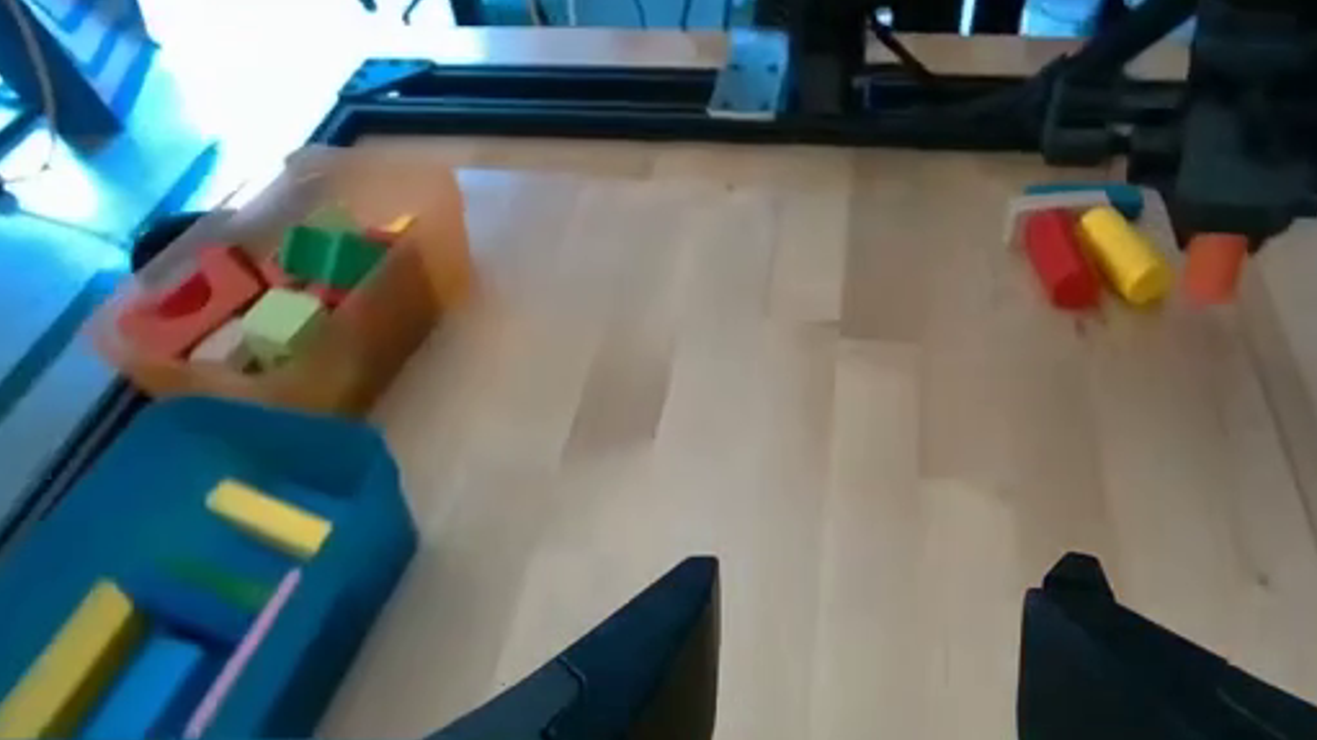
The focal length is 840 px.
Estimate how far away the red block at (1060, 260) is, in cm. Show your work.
Real size ~ 6.6 cm
Edge pixels: (1040, 212), (1080, 308)
Apparent size = sqrt((1080 - 1040)**2 + (308 - 212)**2) = 104 px
Depth = focal length * real size / apparent size = 840 * 6.6 / 104 = 53.3 cm
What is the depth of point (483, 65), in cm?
66.8
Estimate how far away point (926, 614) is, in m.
0.38
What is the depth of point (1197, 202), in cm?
35.1
